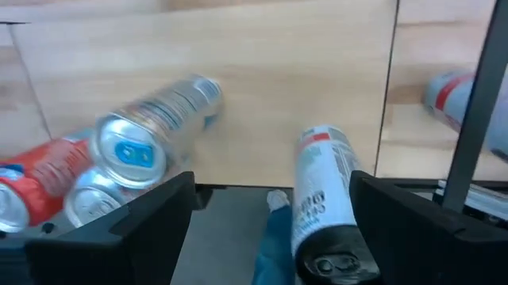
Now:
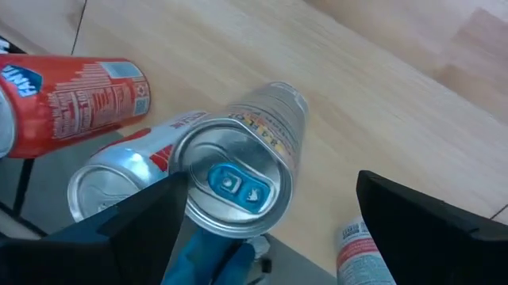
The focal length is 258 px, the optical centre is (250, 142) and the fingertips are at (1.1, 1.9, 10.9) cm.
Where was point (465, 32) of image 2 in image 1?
out of view
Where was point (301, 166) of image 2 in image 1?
[228, 119]
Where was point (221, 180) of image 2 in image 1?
[124, 154]
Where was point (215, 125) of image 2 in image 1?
[104, 120]
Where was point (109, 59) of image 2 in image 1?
[68, 133]
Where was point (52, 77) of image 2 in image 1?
[30, 161]
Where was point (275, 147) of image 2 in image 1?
[142, 122]
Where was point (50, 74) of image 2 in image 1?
[27, 160]
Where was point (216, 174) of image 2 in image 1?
[120, 151]
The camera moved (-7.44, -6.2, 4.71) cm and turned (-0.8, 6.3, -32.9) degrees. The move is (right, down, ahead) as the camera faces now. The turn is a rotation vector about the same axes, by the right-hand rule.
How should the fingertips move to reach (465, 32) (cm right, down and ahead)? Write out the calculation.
Same point in image 1: out of view, so can't triangulate
Estimated depth ~ 21.6 cm
Right of the camera ~ 18.3 cm
Down from the camera ~ -9.4 cm
From the fingertips = (right, down, depth) - fingertips = (18.3, -9.4, 21.6) - (1.1, 1.9, 10.9) = (17.2, -11.3, 10.7) cm
Between the fingers? no
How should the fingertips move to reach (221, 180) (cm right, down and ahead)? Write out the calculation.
Same point in image 1: (124, 154)
Lens distortion: small
Without the rotation = (124, 154) rotated by (0.8, -6.3, 32.9) degrees = (104, 68)
Disparity in x = 104 - 221 = -117 px
Pixels from centre = 104 - 250 = -146 px
Depth = (focal length * move right - pixels from centre * move ahead) / disparity = (258 * (-7.44) - (-146) * 4.71) / (-117) = (-1919.52 - (-687.66)) / (-117) = -1231.86 / (-117) = 10.5 cm
Right of the camera = (x - centre x) * depth / focal length = (221 - 250) * 10.5 / 258 = -1.2 cm
Down from the camera = (y - centre y) * depth / focal length = (180 - 142) * 10.5 / 258 = 1.5 cm
From the fingertips = (right, down, depth) - fingertips = (-1.2, 1.5, 10.5) - (1.1, 1.9, 10.9) = (-2.3, -0.4, -0.4) cm
Between the fingers? maybe
